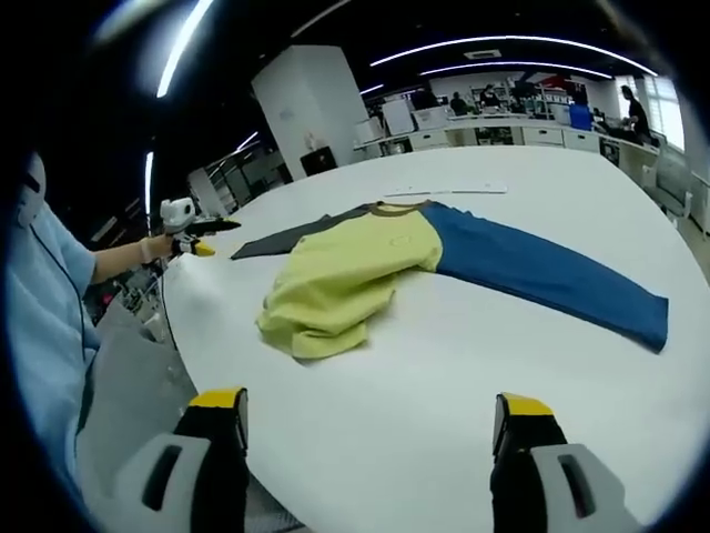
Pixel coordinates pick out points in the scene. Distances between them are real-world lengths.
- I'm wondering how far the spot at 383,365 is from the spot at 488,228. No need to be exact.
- 249 mm
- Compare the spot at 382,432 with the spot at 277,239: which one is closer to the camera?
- the spot at 382,432
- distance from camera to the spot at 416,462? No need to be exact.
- 126 mm
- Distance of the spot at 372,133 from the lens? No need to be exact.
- 2189 mm
